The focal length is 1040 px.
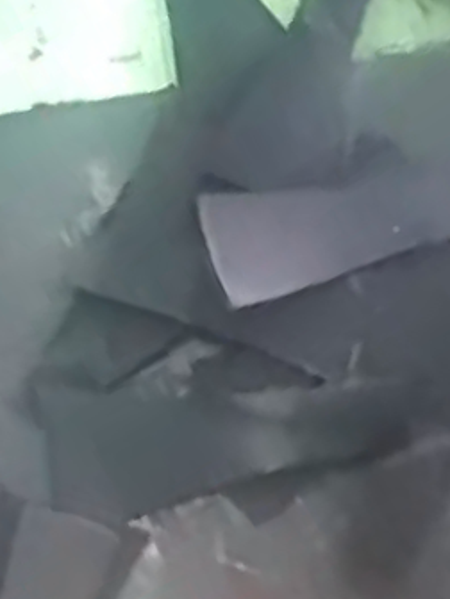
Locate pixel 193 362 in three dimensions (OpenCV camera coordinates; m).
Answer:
(-0.009, 0.018, 0.302)

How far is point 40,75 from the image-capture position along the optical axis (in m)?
0.361

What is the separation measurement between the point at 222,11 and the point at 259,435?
0.523 ft

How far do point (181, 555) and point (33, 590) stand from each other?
41 millimetres

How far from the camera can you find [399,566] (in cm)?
28.6

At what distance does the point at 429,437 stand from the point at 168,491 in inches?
2.94

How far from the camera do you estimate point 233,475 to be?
0.293 m

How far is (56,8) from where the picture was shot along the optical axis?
37.3 centimetres

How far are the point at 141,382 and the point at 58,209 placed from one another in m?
0.063

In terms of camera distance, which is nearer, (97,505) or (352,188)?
(97,505)

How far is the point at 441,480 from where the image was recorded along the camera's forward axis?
0.291 meters

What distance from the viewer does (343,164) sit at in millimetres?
322

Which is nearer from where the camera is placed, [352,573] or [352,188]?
[352,573]

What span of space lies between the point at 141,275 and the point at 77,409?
0.142 ft

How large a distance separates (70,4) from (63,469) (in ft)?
0.577

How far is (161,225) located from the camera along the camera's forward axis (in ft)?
1.013

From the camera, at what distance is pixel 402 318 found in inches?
11.86

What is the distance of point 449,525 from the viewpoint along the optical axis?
0.946 feet

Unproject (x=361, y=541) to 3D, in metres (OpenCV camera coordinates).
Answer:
(0.038, 0.067, 0.288)

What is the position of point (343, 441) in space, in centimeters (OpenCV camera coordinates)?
(3.3, 4.0, 29.3)
